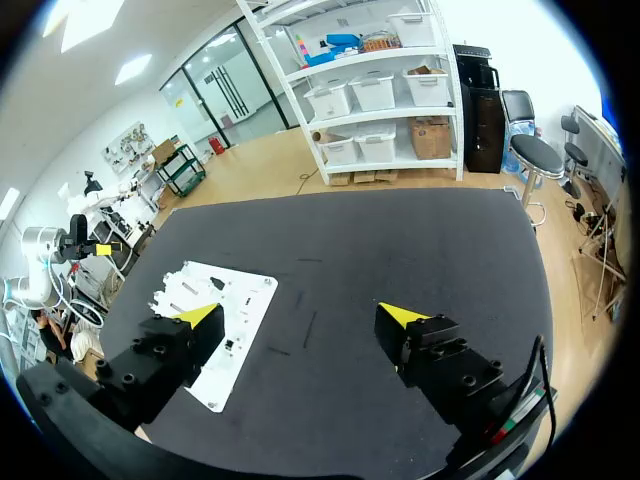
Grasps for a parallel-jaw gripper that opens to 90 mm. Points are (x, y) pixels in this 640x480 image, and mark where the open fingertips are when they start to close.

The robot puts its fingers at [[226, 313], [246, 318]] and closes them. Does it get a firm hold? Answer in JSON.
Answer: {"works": false, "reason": "finger_hits_object"}

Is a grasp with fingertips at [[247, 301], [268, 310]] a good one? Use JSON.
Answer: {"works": true}

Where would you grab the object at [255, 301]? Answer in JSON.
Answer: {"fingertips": [[252, 326], [264, 288]]}

